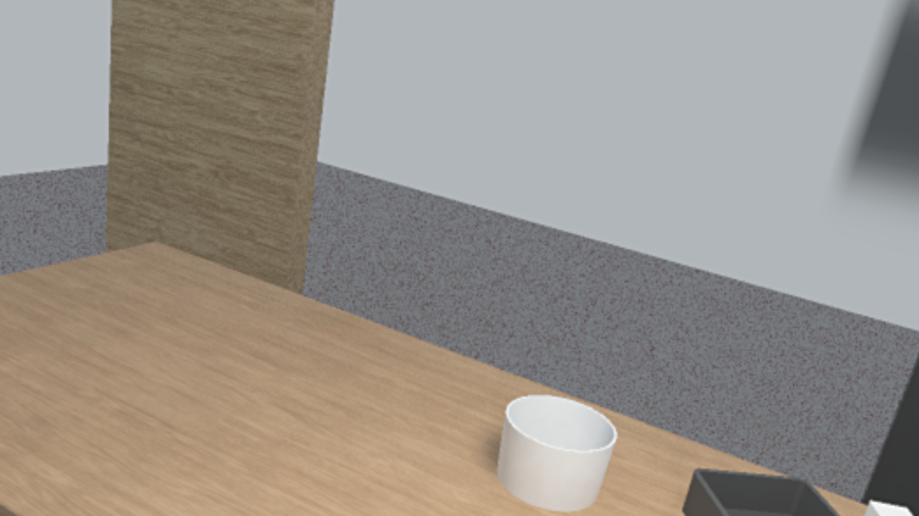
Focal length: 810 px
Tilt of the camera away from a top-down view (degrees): 73
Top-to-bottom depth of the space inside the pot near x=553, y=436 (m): 0.081
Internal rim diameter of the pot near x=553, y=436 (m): 0.134
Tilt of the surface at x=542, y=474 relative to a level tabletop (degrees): 87
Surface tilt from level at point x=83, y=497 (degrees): 0
